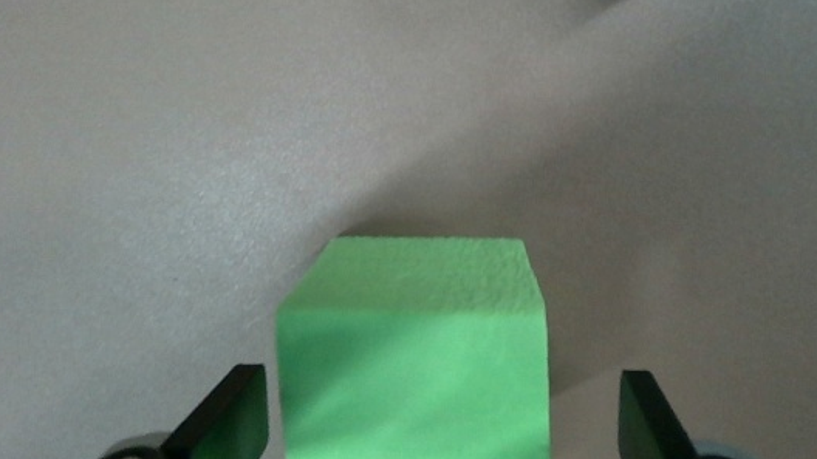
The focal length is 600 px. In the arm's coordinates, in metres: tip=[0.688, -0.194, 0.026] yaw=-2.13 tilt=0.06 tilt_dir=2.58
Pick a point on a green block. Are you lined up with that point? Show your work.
Green block: at (412, 390)
Going straight down, the gripper lands at: (443, 400)
Offset right in the picture ≈ -0.004 m
Offset up in the picture ≈ 0.020 m
Picture right, in the arm's axes = (cos(yaw), sin(yaw)) = (cos(-2.13), sin(-2.13)) = (-0.531, -0.848)
Picture up, in the arm's axes = (-sin(yaw), cos(yaw)) = (0.848, -0.531)
Move = offset right × picture right + offset up × picture up = -0.004 × (-0.531, -0.848) + 0.020 × (0.848, -0.531) = (0.019, -0.007) m
Target = tip + move = (0.688, -0.194) + (0.019, -0.007) = (0.707, -0.201) m
Distance to move = √(0.019² + (-0.007)²) = 0.02025 m
Lined up (within 0.02 m)? 0.02025 ≥ 0.02, so no
